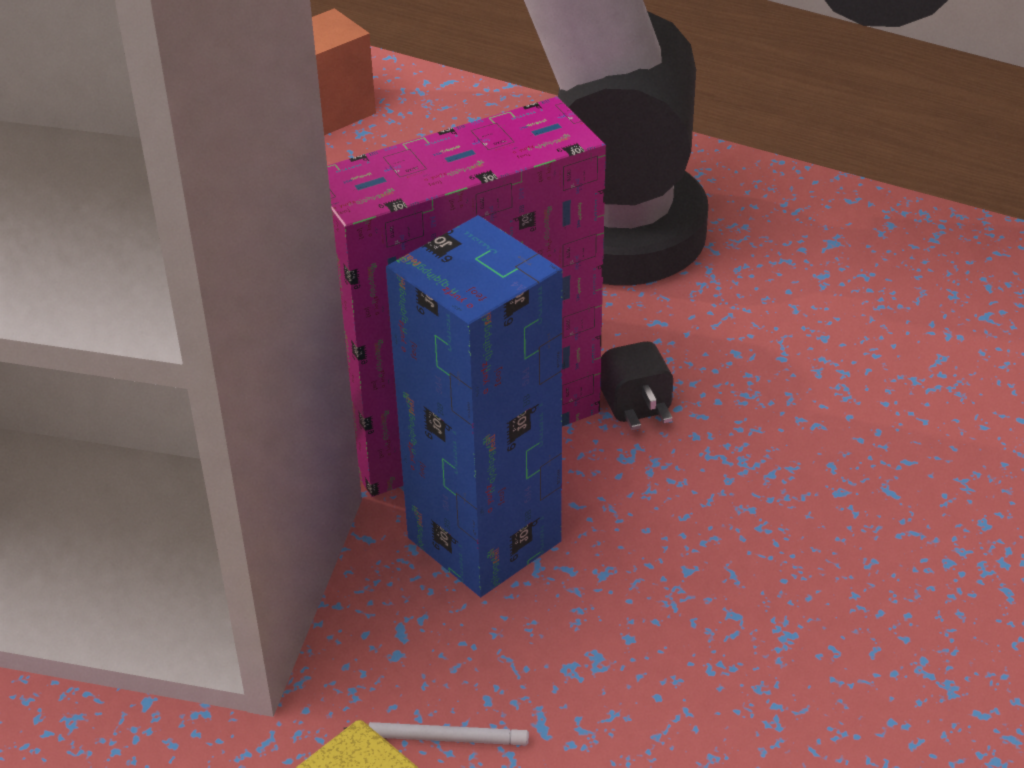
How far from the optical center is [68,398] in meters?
1.13

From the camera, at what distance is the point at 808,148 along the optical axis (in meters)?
3.02

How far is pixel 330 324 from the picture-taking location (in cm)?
101.0

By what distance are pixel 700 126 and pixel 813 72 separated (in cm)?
27.6

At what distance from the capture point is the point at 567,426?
1.18 metres

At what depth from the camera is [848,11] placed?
1.11 m

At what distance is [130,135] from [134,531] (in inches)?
10.13

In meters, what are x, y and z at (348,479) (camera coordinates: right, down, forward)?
(-0.101, 0.059, 1.094)

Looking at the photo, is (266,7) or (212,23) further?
(266,7)

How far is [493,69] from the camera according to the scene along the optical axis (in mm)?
3227

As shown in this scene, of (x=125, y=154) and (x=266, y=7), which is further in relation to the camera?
(x=125, y=154)

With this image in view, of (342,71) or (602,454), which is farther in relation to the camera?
(342,71)

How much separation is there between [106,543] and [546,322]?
31.9cm

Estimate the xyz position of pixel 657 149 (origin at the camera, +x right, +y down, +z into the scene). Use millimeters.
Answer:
(100, -161, 1219)

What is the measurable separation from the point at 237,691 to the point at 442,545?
0.508ft

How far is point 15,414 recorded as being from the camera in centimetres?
115.5

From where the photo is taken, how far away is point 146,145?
2.464ft
